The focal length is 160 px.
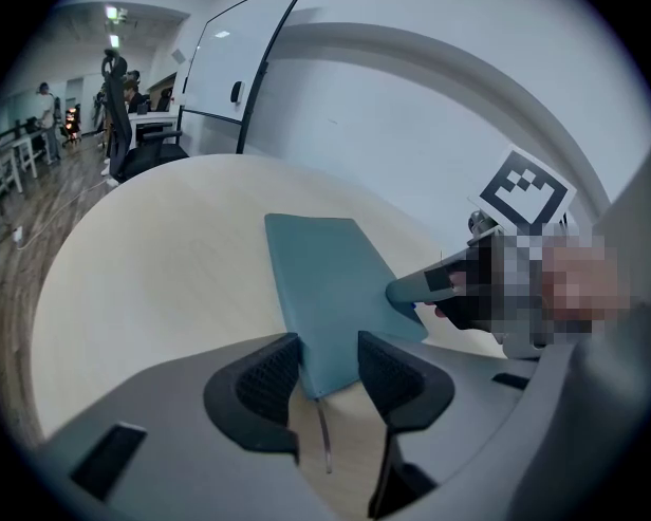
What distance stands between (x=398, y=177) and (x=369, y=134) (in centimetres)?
26.2

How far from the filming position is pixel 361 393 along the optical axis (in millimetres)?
119

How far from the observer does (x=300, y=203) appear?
0.324 meters

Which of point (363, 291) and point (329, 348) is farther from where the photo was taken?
point (363, 291)

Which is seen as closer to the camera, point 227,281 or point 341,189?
point 227,281

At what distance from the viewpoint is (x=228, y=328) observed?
115 millimetres

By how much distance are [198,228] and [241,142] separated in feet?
2.571

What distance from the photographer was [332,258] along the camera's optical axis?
6.26 inches

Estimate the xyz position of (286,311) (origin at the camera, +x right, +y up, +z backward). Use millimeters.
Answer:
(-31, -41, -124)

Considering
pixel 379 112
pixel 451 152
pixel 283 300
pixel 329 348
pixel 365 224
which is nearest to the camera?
pixel 329 348

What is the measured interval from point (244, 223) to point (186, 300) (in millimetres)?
133

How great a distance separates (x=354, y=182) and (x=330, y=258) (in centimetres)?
77.0

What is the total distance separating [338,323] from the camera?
12.1 cm

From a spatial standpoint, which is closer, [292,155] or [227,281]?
[227,281]

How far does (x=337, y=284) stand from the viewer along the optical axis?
0.142 meters

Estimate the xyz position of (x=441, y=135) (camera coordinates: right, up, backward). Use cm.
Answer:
(51.5, 55.6, -49.9)

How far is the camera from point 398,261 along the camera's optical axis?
305 mm

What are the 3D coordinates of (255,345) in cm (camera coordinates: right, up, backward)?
(-3.6, -4.4, -7.4)

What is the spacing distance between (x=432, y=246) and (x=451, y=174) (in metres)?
0.399

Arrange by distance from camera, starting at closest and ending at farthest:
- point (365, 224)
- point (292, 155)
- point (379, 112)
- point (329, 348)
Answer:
point (329, 348) → point (365, 224) → point (379, 112) → point (292, 155)

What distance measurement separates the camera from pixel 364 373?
89 mm

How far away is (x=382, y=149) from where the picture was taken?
2.146ft

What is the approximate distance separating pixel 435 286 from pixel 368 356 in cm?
8.9
